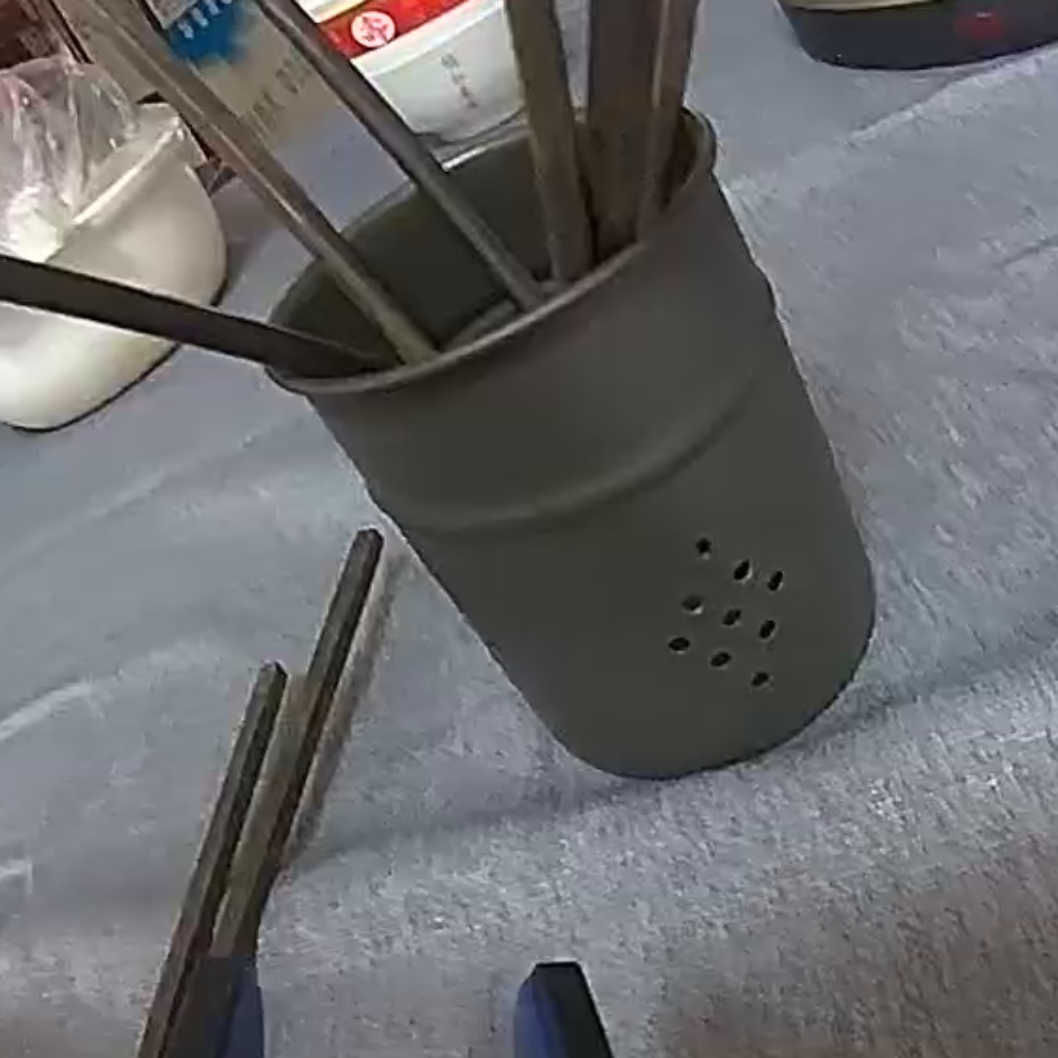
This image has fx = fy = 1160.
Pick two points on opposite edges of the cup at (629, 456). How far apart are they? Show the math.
Real span: about 7.0 cm
Edge pixels: (408, 543), (806, 387)
Apparent span = sqrt((806 - 408)^2 + (543 - 387)^2) = 427 px
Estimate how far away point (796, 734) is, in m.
0.202
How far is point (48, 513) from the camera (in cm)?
48.2
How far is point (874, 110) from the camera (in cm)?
34.1
